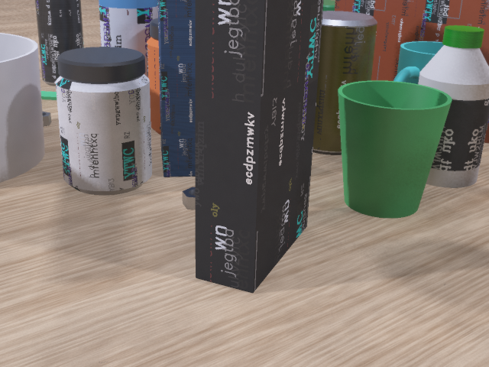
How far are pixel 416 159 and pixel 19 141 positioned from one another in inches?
12.26

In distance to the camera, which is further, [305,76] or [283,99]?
[305,76]

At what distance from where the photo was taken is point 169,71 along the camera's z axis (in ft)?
1.649

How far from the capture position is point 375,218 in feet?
1.562

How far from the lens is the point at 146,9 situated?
0.636 meters

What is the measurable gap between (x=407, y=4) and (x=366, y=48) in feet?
0.373

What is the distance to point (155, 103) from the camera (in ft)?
2.034

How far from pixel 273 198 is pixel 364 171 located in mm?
112

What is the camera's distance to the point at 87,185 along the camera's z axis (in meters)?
0.491

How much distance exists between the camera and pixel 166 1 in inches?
18.97

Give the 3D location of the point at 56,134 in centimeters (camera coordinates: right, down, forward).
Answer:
(-18.3, -4.7, 62.9)

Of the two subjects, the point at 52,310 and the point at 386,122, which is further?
the point at 386,122

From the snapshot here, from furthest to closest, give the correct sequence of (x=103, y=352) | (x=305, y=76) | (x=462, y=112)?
(x=462, y=112) → (x=305, y=76) → (x=103, y=352)

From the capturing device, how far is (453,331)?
34.8cm

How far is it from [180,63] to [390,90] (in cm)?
16.4

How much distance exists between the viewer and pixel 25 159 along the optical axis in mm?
535

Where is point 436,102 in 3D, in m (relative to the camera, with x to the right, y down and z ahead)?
(0.143, -0.060, 0.482)
